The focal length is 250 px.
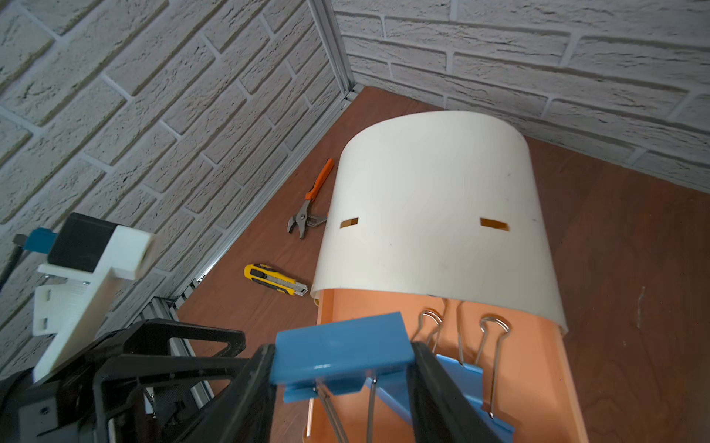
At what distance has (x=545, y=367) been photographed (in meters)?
0.189

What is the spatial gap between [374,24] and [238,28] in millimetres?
273

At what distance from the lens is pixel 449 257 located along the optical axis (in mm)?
177

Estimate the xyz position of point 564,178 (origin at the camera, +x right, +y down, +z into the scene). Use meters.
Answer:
(0.358, -0.060, 0.403)

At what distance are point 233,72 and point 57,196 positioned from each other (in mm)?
348

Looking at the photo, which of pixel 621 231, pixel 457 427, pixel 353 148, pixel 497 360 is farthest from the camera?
pixel 621 231

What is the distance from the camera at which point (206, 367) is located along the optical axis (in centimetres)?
15.0

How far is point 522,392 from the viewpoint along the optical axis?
0.622ft

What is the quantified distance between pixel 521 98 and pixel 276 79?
49.6 centimetres

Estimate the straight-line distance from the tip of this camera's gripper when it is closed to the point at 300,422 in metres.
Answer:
0.387

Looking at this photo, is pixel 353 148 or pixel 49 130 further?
pixel 49 130

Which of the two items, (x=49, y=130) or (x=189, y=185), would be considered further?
(x=189, y=185)

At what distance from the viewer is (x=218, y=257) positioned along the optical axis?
0.609 m

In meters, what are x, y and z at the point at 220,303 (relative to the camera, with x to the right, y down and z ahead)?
(-0.259, 0.167, 0.523)

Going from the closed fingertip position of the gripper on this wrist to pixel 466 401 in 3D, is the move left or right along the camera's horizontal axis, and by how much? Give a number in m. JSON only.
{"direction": "right", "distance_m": 0.034}

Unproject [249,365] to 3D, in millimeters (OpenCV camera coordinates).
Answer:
(-31, 45, 81)

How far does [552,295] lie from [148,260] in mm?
284

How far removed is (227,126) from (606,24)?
0.617 m

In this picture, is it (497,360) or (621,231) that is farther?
(621,231)

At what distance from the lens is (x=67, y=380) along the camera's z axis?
0.448ft

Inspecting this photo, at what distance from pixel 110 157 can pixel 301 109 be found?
412 millimetres

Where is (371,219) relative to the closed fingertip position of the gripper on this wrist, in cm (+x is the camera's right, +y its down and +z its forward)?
(2.2, -4.9, 11.3)

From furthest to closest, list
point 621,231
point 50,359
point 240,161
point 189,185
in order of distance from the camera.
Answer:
point 240,161, point 189,185, point 621,231, point 50,359

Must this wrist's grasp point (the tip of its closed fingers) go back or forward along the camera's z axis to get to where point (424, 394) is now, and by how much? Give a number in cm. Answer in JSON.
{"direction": "back", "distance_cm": 2.0}

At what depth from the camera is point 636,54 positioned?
0.302 metres

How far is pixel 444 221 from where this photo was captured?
0.621 feet

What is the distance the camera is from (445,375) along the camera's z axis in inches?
3.06
